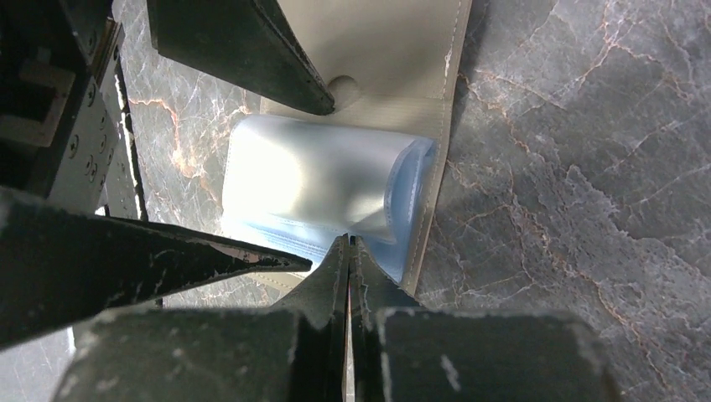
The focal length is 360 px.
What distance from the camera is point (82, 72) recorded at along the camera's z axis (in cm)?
9.2

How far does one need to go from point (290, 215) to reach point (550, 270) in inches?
4.14

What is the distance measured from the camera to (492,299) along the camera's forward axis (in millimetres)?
136

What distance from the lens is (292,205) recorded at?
6.30 inches

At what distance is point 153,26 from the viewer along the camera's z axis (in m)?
0.128

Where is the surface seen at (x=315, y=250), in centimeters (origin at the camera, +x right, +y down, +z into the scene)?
(-1.7, 2.2, 16.4)

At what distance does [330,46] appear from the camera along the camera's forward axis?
17.5 cm

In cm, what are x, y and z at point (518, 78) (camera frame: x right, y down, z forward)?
(6.1, -4.6, 13.4)

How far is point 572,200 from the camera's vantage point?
0.406 ft

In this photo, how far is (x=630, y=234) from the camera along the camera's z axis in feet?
0.379

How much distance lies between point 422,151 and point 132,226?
0.102 m

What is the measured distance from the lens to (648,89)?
4.50 inches

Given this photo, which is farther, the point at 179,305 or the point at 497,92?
the point at 179,305

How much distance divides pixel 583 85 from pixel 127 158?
285 millimetres

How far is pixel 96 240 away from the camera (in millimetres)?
64

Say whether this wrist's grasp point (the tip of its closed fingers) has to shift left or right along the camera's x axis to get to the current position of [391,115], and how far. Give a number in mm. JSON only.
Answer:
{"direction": "right", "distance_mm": 18}

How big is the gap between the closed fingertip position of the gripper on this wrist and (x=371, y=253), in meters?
0.010

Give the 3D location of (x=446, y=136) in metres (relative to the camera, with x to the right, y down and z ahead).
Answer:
(0.037, -0.026, 0.146)

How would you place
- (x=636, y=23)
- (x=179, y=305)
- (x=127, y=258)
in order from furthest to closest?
(x=179, y=305) > (x=636, y=23) > (x=127, y=258)

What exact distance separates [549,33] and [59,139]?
0.155 meters

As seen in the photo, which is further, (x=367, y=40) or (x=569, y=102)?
(x=367, y=40)

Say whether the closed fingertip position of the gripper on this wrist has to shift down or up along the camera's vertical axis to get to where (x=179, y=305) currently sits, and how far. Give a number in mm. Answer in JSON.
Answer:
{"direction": "down", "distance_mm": 50}

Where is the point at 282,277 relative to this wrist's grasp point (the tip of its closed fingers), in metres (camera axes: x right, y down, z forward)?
(-0.035, 0.022, 0.038)

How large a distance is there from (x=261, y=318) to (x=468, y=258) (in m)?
0.121

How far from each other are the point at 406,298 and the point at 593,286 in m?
0.078

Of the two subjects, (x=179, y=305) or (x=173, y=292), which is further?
(x=179, y=305)

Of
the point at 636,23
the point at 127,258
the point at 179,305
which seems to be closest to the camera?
the point at 127,258
